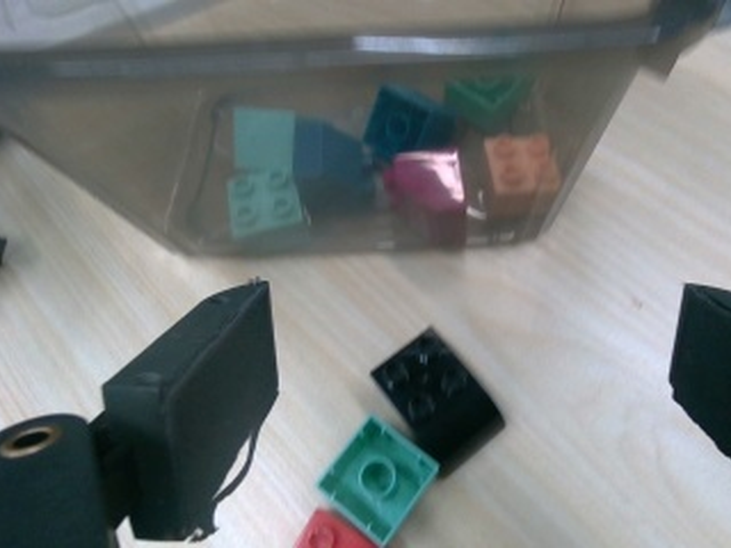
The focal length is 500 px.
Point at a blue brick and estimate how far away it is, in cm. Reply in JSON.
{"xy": [410, 124], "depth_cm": 14.9}
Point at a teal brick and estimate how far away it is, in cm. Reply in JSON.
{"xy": [373, 485], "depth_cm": 17.9}
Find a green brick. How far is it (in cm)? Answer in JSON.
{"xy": [485, 97], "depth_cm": 13.9}
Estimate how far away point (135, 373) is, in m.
0.06
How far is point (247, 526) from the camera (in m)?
0.19
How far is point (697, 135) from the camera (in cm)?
26.8
